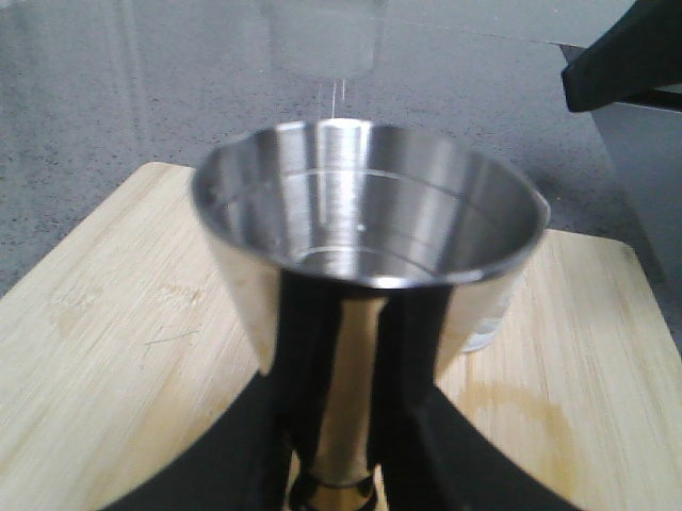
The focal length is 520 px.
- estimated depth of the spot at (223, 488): 6.4 cm
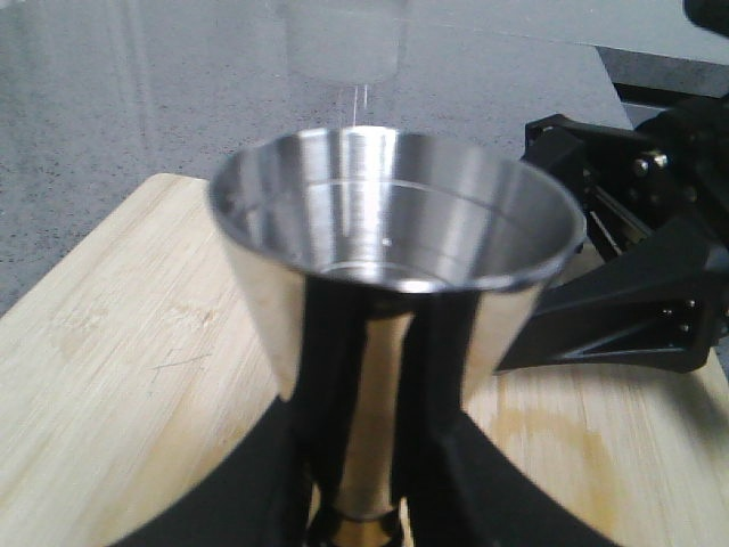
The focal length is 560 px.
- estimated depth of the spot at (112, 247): 25.2 cm
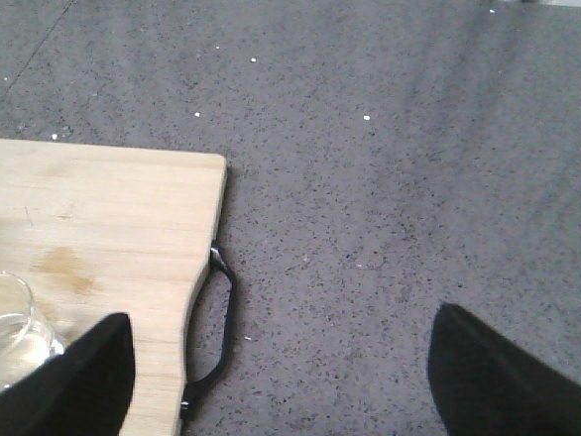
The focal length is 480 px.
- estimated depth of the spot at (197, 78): 46.9 cm
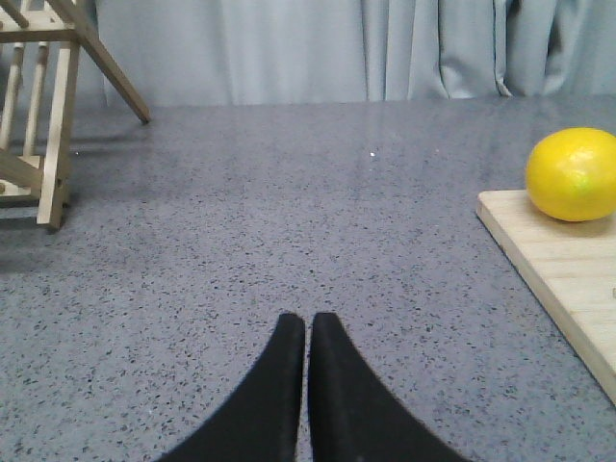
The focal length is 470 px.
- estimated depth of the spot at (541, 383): 24.1 cm
